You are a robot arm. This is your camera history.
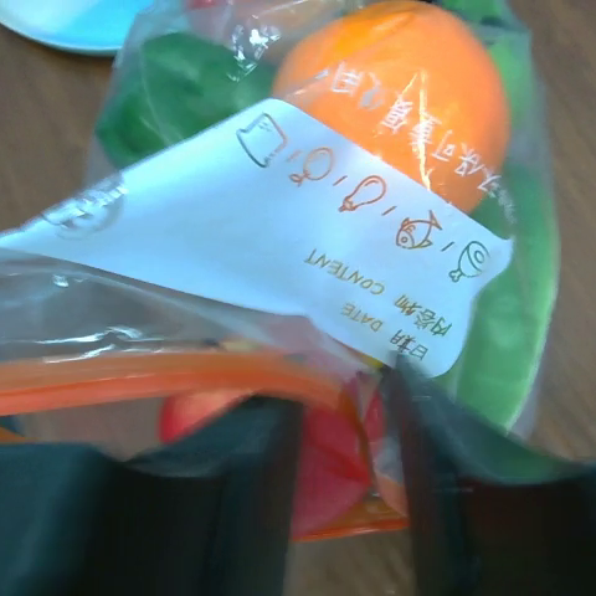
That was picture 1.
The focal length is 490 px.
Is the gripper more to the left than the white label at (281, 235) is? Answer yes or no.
no
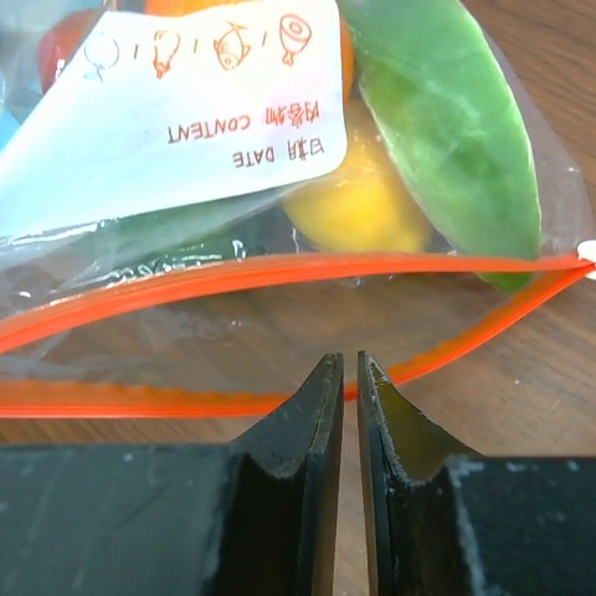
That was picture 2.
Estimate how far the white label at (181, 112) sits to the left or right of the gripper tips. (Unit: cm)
left 5.8 cm
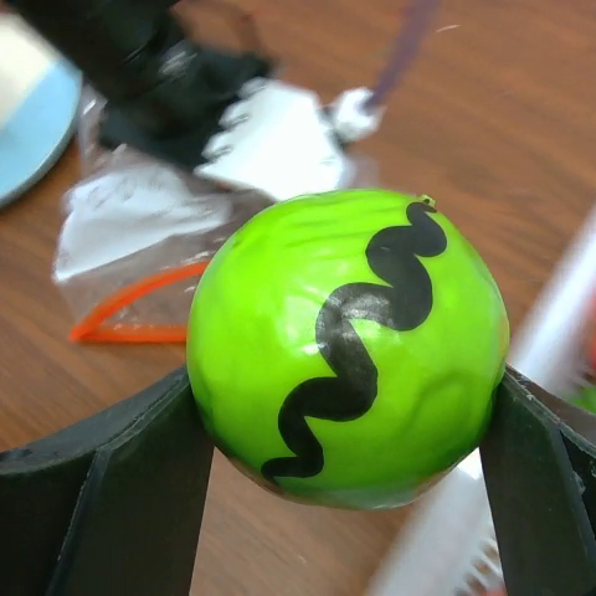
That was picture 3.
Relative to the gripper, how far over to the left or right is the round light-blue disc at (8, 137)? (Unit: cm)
left 27.8 cm
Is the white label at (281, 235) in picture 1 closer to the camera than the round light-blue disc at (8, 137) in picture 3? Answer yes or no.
yes
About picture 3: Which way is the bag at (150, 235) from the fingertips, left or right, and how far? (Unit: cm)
left 13.1 cm
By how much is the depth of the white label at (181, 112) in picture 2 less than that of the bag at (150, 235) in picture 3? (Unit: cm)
15.1 cm
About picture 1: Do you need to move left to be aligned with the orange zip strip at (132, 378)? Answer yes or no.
yes
